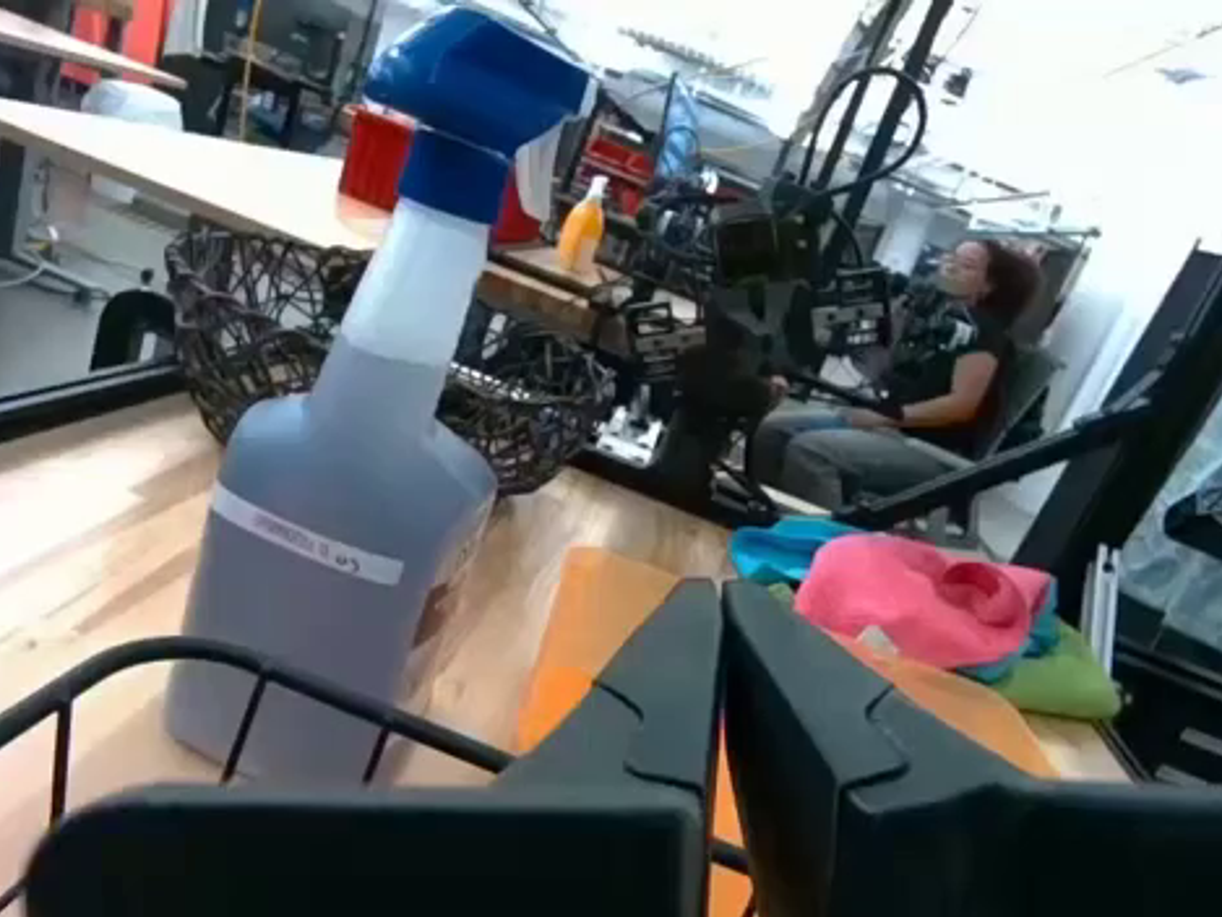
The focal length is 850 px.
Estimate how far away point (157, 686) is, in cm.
33.8
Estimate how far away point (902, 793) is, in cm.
5.7
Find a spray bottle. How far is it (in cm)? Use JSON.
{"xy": [350, 498], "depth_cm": 27.3}
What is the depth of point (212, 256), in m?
0.586
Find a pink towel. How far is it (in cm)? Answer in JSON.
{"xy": [947, 608], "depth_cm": 65.4}
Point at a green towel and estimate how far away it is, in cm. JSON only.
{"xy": [1056, 686], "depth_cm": 64.5}
